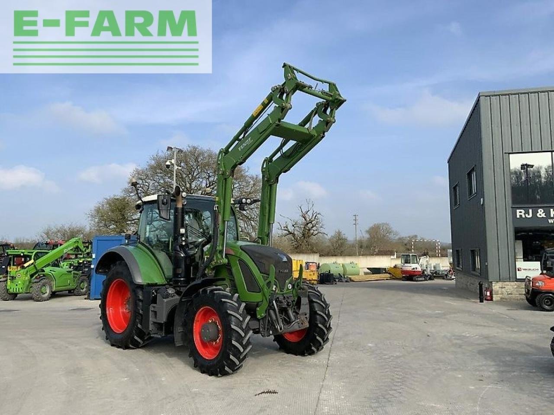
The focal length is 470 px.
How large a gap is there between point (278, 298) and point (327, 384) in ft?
4.40

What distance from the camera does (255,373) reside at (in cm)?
657

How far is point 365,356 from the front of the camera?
7797 millimetres

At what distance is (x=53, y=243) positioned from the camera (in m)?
20.6

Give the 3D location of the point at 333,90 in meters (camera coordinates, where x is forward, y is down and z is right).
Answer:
(7.13, -1.77, 0.86)

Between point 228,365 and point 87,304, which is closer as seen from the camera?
point 228,365

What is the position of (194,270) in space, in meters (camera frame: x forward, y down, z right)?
(7.78, 1.04, -1.36)

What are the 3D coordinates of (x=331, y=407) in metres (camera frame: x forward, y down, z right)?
(5.21, 2.19, 0.60)

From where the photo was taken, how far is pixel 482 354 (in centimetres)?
795

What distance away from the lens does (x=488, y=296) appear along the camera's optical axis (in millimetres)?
17250

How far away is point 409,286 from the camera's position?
29.0 meters

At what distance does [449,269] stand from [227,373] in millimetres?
41542

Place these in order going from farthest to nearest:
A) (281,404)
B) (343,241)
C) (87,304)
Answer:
(343,241), (87,304), (281,404)

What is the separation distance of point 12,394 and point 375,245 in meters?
74.3

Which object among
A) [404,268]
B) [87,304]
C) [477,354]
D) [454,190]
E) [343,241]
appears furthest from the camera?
[343,241]

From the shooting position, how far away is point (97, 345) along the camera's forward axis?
8609mm

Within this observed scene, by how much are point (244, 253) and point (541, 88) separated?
15.4m

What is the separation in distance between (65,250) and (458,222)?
19.4 meters

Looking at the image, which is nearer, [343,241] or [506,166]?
[506,166]

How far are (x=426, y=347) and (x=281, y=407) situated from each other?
4.33 metres

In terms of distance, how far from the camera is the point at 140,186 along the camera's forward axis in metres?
33.6

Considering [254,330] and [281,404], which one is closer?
[281,404]

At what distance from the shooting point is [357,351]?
8203 millimetres
